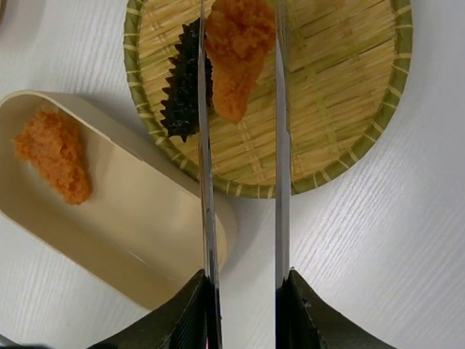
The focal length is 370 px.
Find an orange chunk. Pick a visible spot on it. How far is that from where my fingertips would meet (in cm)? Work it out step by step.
Where the fingertips would meet: at (247, 276), depth ~ 14.9 cm
Orange chunk: at (49, 143), depth ~ 25.2 cm
Forward = object depth - fingertip depth = 25.2 - 14.9 = 10.3 cm
Right of the fingertips ~ -14.0 cm
Down from the fingertips ~ -7.8 cm
Total distance = sqrt(forward**2 + right**2 + down**2) = sqrt(10.3**2 + (-14.0)**2 + (-7.8)**2) = 19.1 cm
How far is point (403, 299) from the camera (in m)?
0.281
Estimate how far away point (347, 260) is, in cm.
27.9
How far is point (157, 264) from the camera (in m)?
0.307
